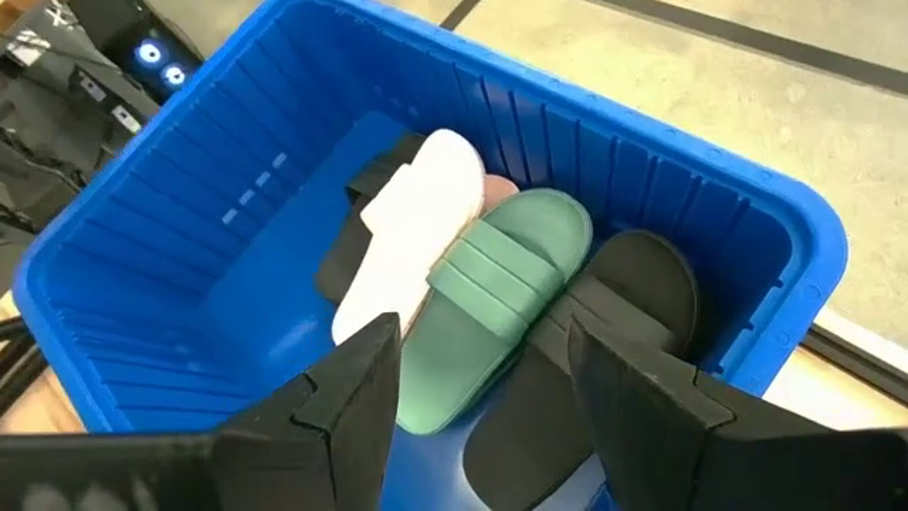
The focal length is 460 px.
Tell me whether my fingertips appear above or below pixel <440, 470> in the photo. Above.
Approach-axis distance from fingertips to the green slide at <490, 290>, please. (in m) Around 0.25 meters.
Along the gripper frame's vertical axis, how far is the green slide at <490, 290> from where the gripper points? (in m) 0.11 meters down.
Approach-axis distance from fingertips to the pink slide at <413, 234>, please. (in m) Around 0.32 meters.
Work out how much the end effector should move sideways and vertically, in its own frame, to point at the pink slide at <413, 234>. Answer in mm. 48 millimeters to the left and 82 millimeters down.
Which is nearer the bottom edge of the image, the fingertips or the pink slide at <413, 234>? The fingertips.
